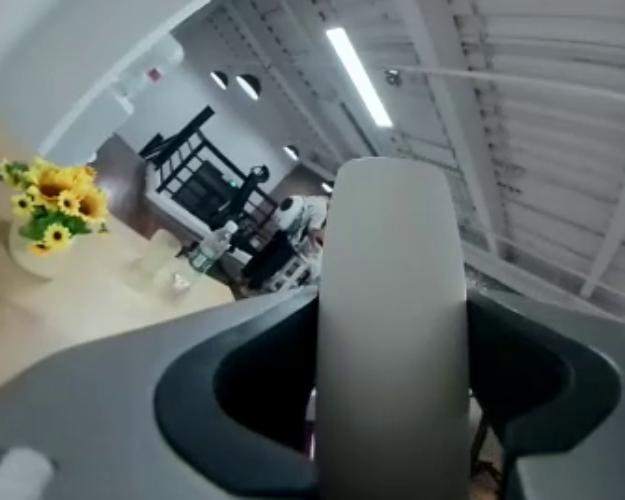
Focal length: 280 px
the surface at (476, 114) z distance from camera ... 2.2 meters
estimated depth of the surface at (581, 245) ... 2.6 meters
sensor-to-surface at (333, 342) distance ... 0.1 meters
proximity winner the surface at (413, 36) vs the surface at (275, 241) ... the surface at (413, 36)
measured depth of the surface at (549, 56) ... 1.2 meters
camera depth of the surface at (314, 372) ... 0.1 meters
